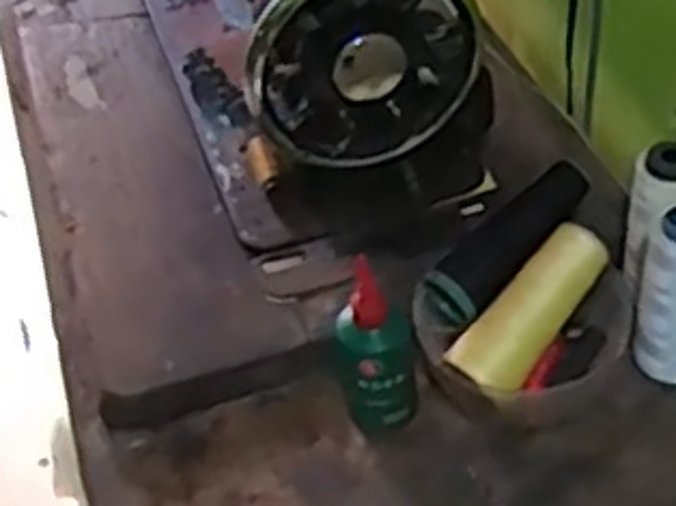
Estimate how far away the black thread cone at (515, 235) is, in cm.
71.3
